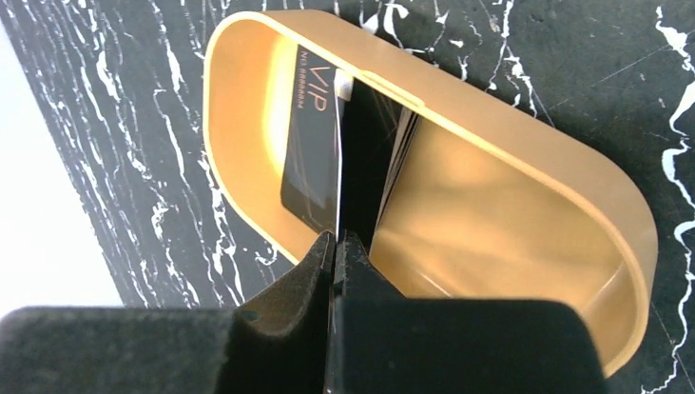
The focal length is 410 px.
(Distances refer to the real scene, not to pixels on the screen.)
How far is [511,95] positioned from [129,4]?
282 mm

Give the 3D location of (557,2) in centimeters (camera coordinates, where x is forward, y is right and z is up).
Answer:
(12.5, 6.6, 6.1)

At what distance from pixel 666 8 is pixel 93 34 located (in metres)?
0.401

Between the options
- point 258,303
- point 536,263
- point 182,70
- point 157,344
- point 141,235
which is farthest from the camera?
point 141,235

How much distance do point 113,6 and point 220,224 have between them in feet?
0.602

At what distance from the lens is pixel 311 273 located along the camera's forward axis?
10.3cm

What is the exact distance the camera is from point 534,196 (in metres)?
0.147

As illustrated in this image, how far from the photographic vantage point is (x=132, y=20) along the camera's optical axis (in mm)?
302

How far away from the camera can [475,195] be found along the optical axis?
163 mm

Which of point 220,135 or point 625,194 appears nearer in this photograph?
point 625,194

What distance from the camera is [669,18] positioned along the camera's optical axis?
4.30 inches

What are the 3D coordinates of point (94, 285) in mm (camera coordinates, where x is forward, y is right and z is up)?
(659, -399, -141)

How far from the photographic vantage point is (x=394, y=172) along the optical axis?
0.554ft

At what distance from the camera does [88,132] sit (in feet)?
1.489

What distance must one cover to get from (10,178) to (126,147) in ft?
0.995

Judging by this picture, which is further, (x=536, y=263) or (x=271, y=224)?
(x=271, y=224)

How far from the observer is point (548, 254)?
5.99 inches

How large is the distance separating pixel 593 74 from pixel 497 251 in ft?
0.244

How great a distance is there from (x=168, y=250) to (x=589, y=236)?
1.288 ft

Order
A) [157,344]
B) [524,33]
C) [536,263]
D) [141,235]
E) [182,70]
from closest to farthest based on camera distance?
[157,344] < [524,33] < [536,263] < [182,70] < [141,235]

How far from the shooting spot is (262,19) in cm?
15.1

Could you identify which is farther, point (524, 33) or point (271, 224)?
point (271, 224)

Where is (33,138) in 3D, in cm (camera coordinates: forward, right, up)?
(58.4, -44.0, 8.2)
